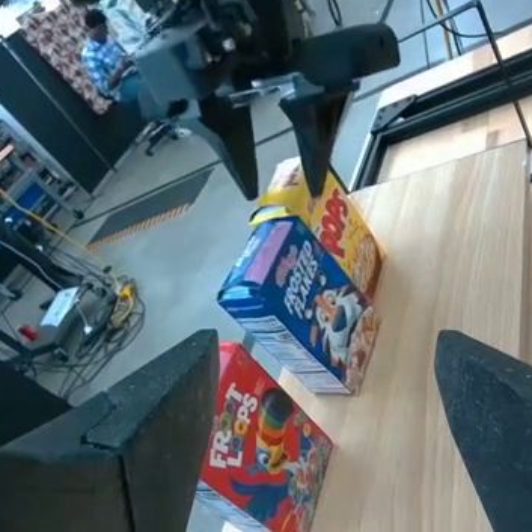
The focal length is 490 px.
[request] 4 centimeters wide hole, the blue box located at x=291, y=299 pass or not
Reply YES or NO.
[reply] NO
